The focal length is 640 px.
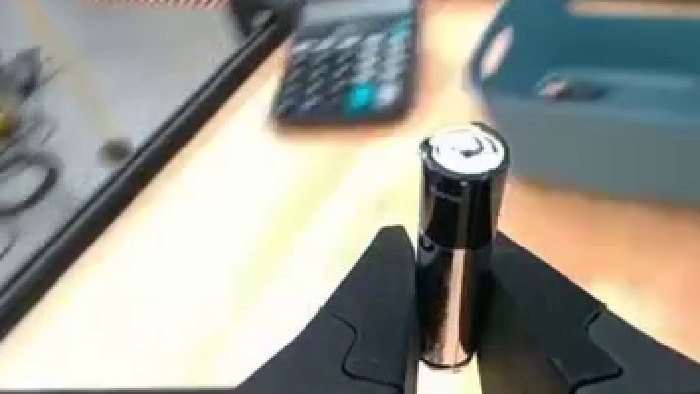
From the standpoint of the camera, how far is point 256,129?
1.767 ft

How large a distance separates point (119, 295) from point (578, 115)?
1.040 ft

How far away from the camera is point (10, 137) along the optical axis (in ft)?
8.300

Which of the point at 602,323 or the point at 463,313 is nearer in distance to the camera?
the point at 602,323

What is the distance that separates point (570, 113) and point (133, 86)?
8.077 ft

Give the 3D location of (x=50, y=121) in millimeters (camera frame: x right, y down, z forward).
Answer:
(-1155, -295, 2537)

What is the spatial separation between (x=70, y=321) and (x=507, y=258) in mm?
414

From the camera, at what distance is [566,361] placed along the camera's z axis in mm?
63

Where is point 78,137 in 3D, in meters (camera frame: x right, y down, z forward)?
(-0.988, -0.221, 2.392)

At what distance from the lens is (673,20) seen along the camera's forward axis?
405mm

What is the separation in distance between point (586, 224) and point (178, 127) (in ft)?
1.122

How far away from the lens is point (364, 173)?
0.463 metres

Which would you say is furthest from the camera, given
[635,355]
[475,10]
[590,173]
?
[475,10]

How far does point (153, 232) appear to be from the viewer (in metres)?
0.482

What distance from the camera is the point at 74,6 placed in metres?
3.331

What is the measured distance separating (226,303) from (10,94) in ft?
9.205

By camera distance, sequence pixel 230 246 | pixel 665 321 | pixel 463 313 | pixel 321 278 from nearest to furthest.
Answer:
pixel 463 313 → pixel 665 321 → pixel 321 278 → pixel 230 246

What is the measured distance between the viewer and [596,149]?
0.346m

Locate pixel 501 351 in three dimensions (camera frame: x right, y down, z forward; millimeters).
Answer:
(20, 20, 83)

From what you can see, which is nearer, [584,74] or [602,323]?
[602,323]

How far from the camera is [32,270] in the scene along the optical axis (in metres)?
0.464

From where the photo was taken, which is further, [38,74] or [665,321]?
[38,74]

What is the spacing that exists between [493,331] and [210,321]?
34.1 centimetres
